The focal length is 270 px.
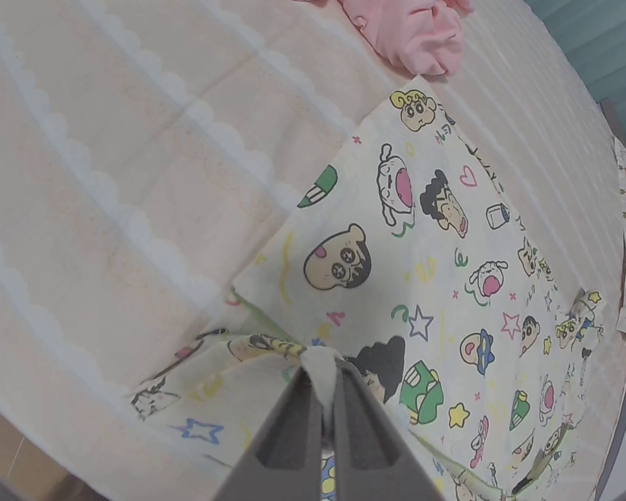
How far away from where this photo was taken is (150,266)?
0.450 ft

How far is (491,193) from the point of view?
0.238 m

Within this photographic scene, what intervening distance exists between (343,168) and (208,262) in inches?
4.37

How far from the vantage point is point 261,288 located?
150 mm

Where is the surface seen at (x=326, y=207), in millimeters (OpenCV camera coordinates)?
(9, -28, 177)

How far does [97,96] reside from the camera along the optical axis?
0.131 m

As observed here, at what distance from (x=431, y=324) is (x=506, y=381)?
14.1 centimetres

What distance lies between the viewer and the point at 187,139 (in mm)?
152

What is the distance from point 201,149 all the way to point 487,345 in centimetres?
28.5

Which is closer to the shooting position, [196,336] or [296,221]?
[196,336]

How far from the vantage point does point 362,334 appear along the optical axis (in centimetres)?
16.8

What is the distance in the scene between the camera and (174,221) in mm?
145

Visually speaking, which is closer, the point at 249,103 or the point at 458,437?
the point at 249,103

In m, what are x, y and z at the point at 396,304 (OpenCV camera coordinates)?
(0.057, 0.038, 0.181)

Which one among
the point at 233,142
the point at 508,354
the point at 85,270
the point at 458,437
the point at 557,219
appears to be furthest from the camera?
the point at 557,219

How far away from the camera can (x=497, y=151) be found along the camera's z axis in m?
0.262

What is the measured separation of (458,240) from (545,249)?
19.0cm

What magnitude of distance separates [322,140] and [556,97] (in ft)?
2.161

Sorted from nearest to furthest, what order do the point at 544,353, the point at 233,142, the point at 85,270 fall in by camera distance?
the point at 85,270
the point at 233,142
the point at 544,353

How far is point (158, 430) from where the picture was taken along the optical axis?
0.124 meters

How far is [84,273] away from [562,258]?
518 millimetres

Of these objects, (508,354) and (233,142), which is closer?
(233,142)

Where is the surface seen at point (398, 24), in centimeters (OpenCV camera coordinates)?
(7.8, -20.8, 19.1)
